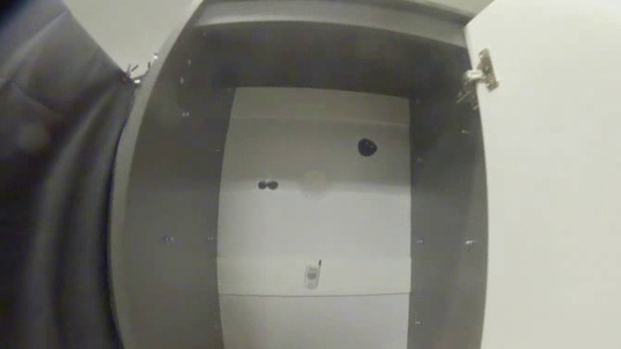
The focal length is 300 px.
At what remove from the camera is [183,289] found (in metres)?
0.45

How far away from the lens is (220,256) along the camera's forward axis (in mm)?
676

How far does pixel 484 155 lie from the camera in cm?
40.5

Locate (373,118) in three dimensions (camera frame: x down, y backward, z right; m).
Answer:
(-0.170, -0.772, 0.155)

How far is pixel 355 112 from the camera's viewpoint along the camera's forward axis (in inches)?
30.52

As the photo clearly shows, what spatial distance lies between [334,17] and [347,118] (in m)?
0.36

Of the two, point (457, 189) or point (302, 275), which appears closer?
point (457, 189)

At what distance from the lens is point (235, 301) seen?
643 millimetres

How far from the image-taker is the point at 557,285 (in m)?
0.22

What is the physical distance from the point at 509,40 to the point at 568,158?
9.32 inches

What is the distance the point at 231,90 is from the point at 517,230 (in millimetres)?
703

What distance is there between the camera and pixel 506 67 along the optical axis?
35.0cm

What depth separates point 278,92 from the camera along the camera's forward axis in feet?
2.57

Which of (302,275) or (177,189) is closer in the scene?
(177,189)

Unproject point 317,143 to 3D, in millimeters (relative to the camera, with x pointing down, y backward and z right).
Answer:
(-87, -751, 14)

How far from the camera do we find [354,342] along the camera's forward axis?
2.018 ft

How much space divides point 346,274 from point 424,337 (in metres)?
0.24

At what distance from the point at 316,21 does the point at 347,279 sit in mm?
618

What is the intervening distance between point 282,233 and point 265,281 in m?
0.14

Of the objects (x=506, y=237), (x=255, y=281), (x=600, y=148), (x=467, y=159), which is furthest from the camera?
(x=255, y=281)

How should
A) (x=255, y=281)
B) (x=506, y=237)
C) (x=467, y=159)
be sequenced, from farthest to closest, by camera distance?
1. (x=255, y=281)
2. (x=467, y=159)
3. (x=506, y=237)

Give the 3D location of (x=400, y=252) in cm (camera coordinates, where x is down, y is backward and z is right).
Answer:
(21.2, -68.3, 21.5)
